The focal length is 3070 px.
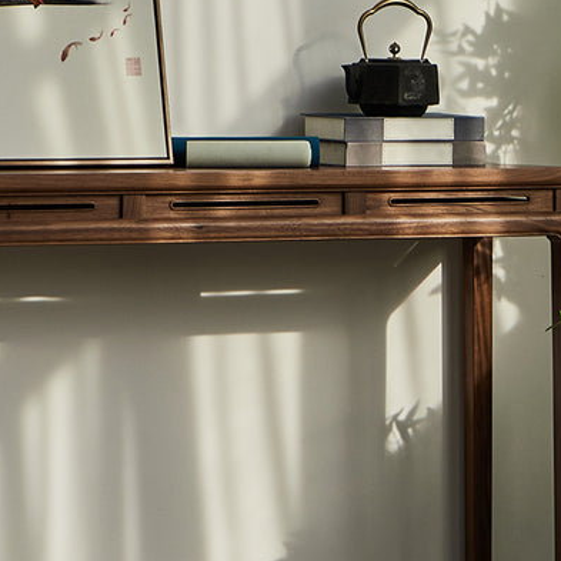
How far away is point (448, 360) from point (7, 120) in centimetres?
149

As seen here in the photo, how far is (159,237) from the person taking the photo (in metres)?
6.27

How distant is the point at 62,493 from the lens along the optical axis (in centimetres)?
700

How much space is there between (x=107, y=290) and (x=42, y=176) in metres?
0.90

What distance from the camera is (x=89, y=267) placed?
699cm

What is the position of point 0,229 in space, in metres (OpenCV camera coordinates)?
(-0.55, -0.10, 6.05)

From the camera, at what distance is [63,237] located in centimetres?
614

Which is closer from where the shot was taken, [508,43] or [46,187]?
[46,187]

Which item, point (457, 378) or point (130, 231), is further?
point (457, 378)

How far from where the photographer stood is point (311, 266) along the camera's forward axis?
7.32 m

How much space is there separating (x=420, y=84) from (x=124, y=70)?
698mm

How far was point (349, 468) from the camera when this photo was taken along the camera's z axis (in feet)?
24.3

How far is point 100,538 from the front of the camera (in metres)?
7.06

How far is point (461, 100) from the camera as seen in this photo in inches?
295

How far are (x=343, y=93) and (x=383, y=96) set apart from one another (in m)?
0.38

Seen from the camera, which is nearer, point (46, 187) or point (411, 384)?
point (46, 187)

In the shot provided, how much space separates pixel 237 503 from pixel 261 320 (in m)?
0.44

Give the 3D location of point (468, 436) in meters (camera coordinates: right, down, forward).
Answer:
(0.46, 0.38, 7.48)

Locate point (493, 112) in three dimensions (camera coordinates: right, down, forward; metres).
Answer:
(0.52, -0.41, 7.54)

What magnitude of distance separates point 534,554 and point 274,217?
1630 millimetres

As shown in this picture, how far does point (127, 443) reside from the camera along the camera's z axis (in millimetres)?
7091
